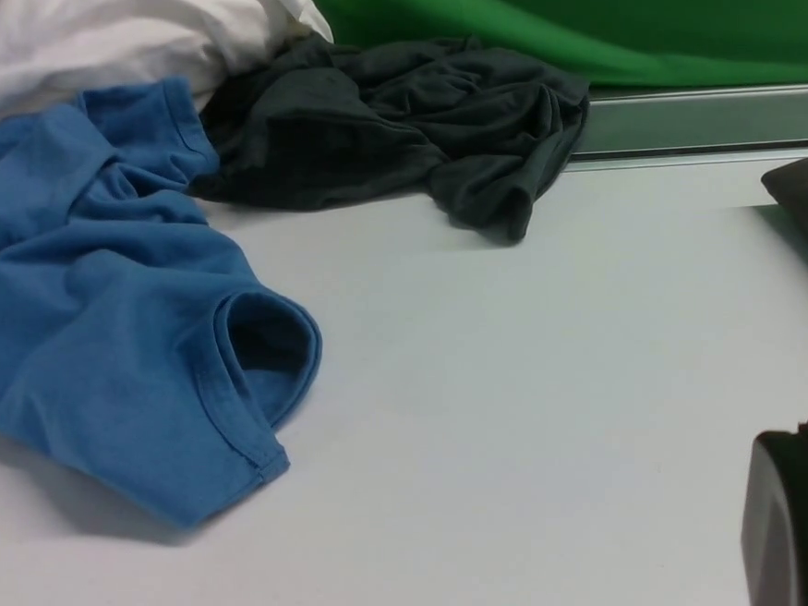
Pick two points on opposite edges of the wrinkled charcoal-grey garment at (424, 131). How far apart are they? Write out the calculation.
Real size ≈ 24.1 cm
Edges: (209, 102), (573, 152)
Size in pixels = √((573 - 209)² + (152 - 102)²) = 367 px
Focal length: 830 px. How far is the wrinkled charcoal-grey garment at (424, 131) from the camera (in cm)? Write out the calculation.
Depth = focal length · real size / size in pixels = 830 · 24.1 / 367 = 54.5 cm
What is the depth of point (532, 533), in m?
0.304
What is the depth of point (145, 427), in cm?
31.4
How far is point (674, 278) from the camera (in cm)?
44.3
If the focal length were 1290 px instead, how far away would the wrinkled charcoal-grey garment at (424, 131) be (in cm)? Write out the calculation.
Depth = focal length · real size / size in pixels = 1290 · 24.1 / 367 = 84.7 cm
